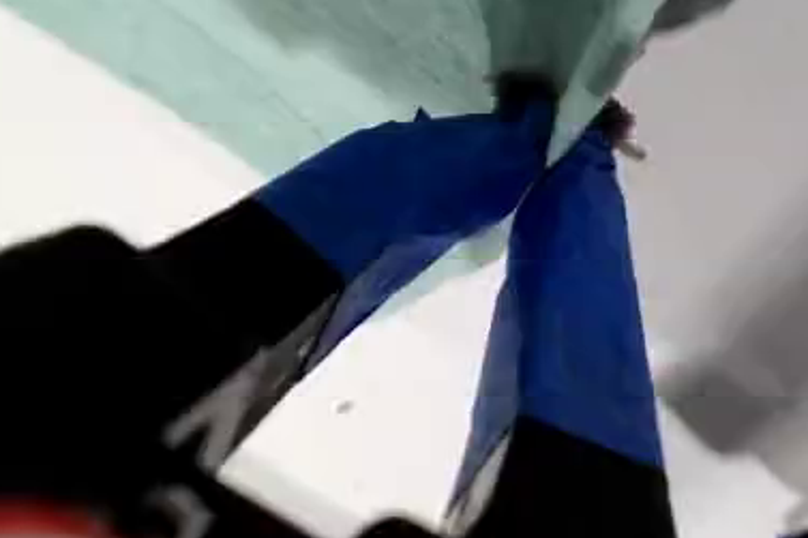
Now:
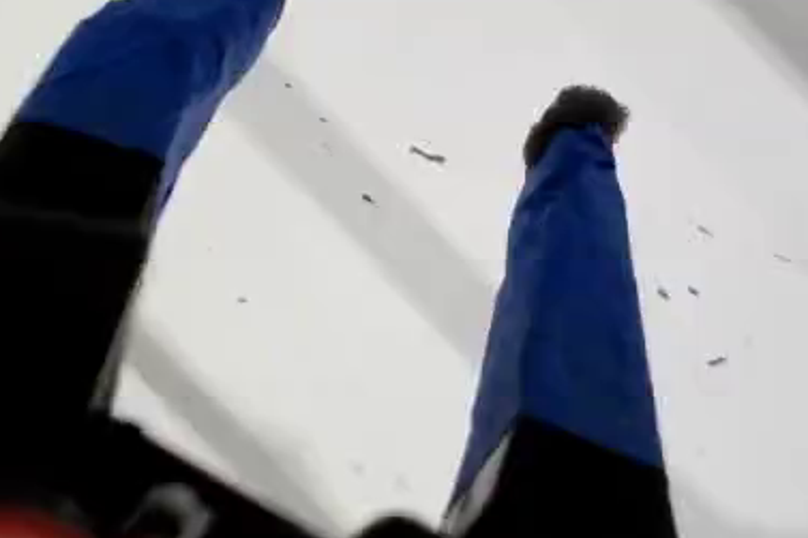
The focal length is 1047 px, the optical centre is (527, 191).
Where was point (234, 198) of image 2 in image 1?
out of view
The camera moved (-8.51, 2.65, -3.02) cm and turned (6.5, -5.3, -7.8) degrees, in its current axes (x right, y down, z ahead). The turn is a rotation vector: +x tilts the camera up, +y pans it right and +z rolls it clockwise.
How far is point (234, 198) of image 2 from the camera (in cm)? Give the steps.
Same point in image 1: out of view, so can't triangulate
Depth by eye ≈ 32.3 cm
